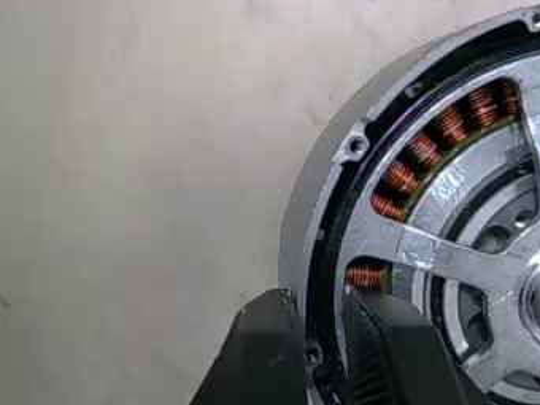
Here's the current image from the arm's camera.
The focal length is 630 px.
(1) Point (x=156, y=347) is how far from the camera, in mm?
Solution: About 118 millimeters.
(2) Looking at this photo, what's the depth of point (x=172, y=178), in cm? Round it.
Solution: Its depth is about 12 centimeters.
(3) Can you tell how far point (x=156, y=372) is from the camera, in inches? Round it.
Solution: Roughly 5 inches from the viewpoint.
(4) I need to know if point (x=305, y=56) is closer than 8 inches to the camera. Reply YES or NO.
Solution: YES
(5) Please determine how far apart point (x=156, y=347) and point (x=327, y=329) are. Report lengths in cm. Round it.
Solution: roughly 4 centimeters
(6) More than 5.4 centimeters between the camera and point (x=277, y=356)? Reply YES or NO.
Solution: YES
